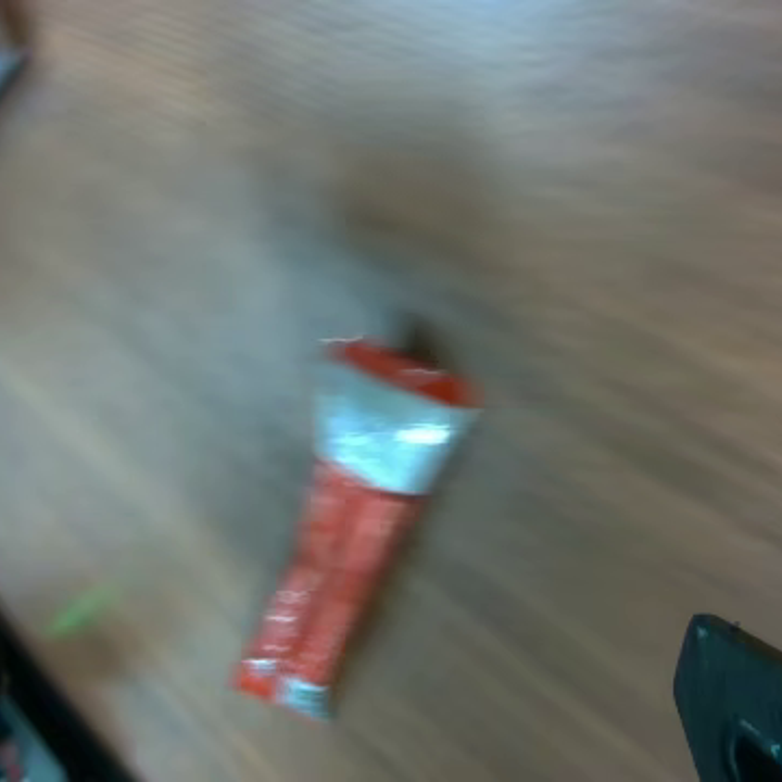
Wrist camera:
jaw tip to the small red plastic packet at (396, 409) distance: 0.08 metres
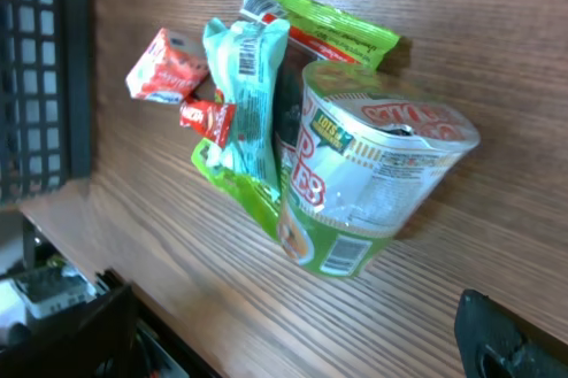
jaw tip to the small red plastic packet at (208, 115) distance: 0.23 metres
